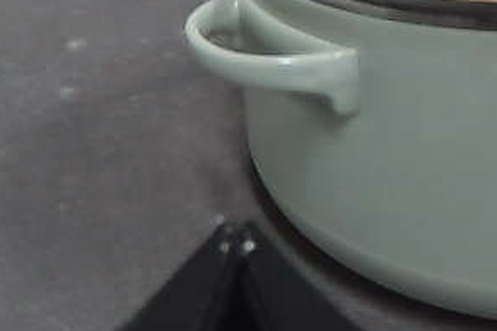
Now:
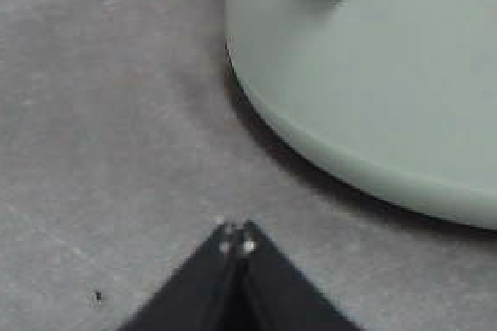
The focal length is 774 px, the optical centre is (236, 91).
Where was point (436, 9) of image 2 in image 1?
[442, 123]
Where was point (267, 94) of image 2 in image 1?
[289, 196]
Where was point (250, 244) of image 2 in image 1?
on the gripper
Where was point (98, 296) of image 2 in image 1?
out of view
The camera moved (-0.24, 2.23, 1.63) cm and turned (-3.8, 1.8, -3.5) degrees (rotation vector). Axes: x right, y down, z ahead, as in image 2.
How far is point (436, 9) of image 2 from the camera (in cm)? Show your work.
Match in image 1: (442, 123)
Lens distortion: small
Without the rotation = (442, 123) rotated by (3.8, -1.8, 3.5) degrees = (415, 83)
Parallax in y = 83 - 9 = 74 px
Pixels from centre = 83 - 91 = -8 px
Depth = (focal length * move down - pixels from centre * move ahead) / parallax = (774 * 2.23 - (-8) * 1.63) / 74 = (1726.02 - (-13.04)) / 74 = 1739.06 / 74 = 23.5 cm
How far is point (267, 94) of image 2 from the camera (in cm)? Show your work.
Match in image 1: (289, 196)
Lens distortion: small
Without the rotation = (289, 196) rotated by (3.8, -1.8, 3.5) degrees = (259, 146)
Parallax in y = 146 - 94 = 52 px
Pixels from centre = 146 - 91 = 55 px
Depth = (focal length * move down - pixels from centre * move ahead) / parallax = (774 * 2.23 - 55 * 1.63) / 52 = (1726.02 - 89.65) / 52 = 1636.37 / 52 = 31.5 cm
